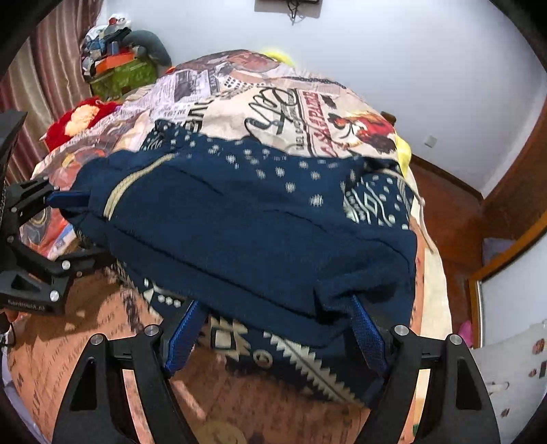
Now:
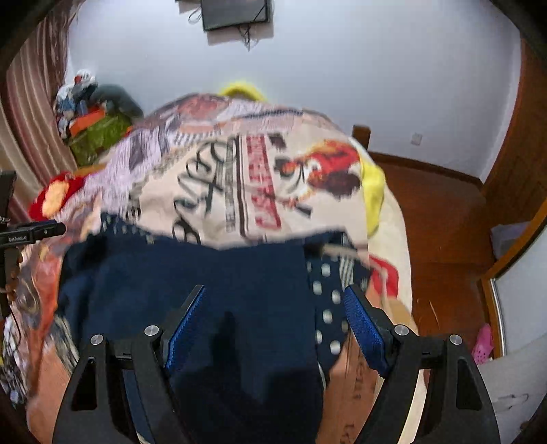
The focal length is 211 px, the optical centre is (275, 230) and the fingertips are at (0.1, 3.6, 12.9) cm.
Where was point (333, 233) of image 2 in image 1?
[391, 161]
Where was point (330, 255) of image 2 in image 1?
[389, 174]
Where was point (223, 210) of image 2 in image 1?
[293, 134]
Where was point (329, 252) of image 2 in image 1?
[388, 172]
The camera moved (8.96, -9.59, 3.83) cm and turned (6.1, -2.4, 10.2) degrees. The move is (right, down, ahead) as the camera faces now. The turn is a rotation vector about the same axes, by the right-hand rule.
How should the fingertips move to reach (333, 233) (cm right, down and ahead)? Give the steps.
In image 1: (391, 161)
Lens distortion: too large to triangulate
Estimated depth ≈ 20.4 cm
Right of the camera = (x − centre x) × depth / focal length = (333 − 275) × 20.4 / 211 = 5.6 cm
Down from the camera = (y − centre y) × depth / focal length = (233 − 230) × 20.4 / 211 = 0.3 cm
From the fingertips = (right, down, depth) − fingertips = (5.6, 0.3, 20.4) − (0.1, 3.6, 12.9) = (5.5, -3.3, 7.5) cm
Between the fingers? no
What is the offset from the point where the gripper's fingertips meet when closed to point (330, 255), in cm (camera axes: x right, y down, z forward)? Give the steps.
In image 1: (389, 174)
Lens distortion: too large to triangulate
Estimated depth ≈ 19.2 cm
Right of the camera = (x − centre x) × depth / focal length = (330 − 275) × 19.2 / 211 = 5.0 cm
Down from the camera = (y − centre y) × depth / focal length = (255 − 230) × 19.2 / 211 = 2.3 cm
From the fingertips = (right, down, depth) − fingertips = (5.0, 2.3, 19.2) − (0.1, 3.6, 12.9) = (4.9, -1.3, 6.3) cm
Between the fingers? no
